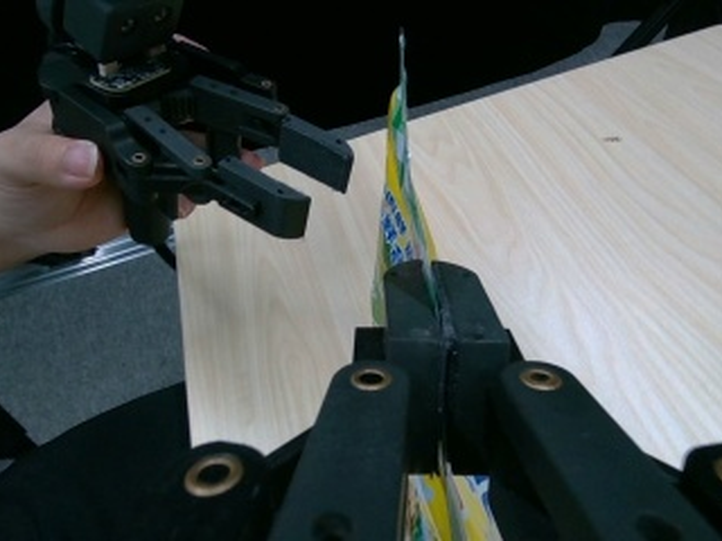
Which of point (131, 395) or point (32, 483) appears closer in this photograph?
point (32, 483)

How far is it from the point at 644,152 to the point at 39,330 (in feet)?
4.321

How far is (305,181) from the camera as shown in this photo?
44.0 cm

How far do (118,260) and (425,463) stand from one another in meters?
1.380

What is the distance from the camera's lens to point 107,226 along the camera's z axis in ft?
0.957

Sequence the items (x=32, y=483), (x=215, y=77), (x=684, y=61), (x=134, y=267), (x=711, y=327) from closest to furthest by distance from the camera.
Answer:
(x=215, y=77) → (x=711, y=327) → (x=32, y=483) → (x=684, y=61) → (x=134, y=267)

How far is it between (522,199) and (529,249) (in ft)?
0.170

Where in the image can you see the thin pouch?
(398, 204)

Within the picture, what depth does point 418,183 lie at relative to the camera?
0.416 m

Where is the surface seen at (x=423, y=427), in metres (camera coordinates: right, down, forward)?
(0.010, 0.026, 0.082)

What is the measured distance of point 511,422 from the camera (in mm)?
66

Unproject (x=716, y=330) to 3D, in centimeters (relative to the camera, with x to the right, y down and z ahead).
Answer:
(21.9, 3.7, 29.0)

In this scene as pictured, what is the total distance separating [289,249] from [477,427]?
12.75 inches

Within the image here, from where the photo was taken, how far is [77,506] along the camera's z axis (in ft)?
1.173

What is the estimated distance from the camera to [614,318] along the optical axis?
30.7cm

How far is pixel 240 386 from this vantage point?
323 mm

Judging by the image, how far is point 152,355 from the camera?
110.8 centimetres

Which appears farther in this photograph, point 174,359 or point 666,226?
point 174,359
